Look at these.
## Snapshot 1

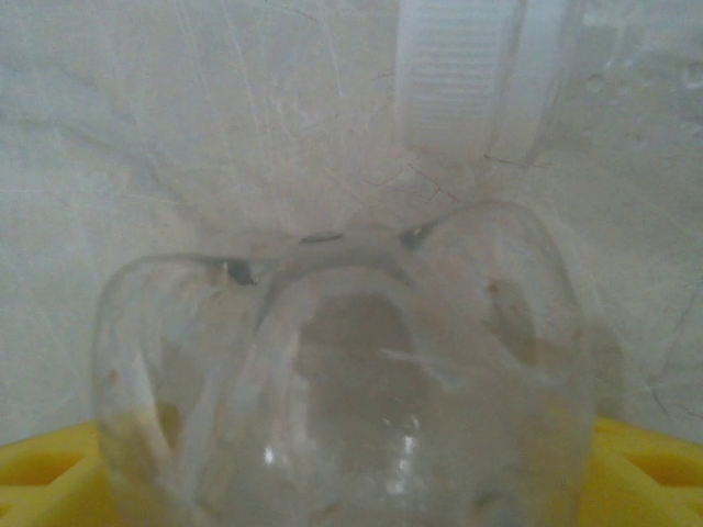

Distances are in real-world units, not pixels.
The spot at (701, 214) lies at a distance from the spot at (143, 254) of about 12.7cm.
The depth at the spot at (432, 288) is 9.5cm.
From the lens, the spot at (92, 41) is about 10.8cm away.
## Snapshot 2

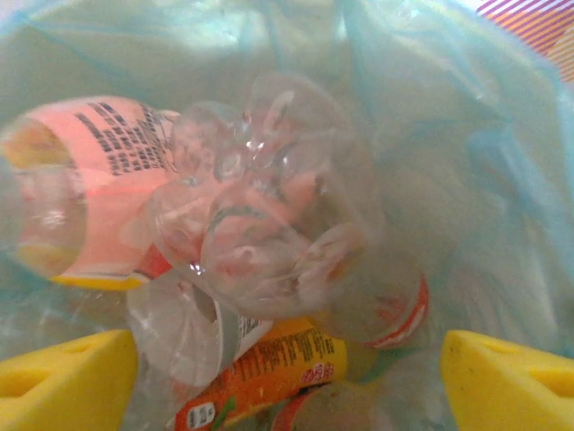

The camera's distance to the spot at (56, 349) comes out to 7.8cm.
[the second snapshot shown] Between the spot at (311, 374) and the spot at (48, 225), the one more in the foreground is the spot at (48, 225).
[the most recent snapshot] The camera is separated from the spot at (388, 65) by 15.6cm.
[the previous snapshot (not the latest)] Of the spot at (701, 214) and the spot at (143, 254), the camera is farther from the spot at (143, 254).
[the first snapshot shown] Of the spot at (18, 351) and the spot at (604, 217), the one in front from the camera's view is the spot at (604, 217).
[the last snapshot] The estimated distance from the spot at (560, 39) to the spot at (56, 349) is 43.3cm.
